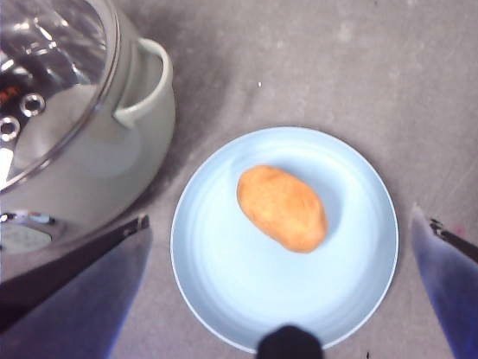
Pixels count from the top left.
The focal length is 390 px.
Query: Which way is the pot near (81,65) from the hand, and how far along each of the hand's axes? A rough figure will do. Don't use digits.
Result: eight inches to the left, zero inches up, twelve inches forward
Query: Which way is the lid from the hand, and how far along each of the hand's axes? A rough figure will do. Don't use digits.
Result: nine inches to the left, two inches up, twelve inches forward
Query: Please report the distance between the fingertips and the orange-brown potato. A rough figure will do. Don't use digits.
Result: seven inches
